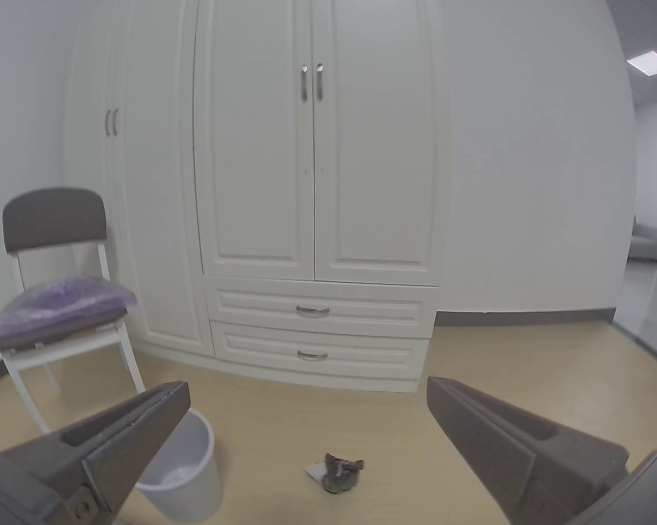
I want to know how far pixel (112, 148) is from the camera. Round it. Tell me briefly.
About 0.73 meters from the camera.
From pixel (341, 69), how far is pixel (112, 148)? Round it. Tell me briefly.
Around 0.89 meters, point to point.
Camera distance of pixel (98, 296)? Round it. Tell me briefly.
Close to 0.51 meters.
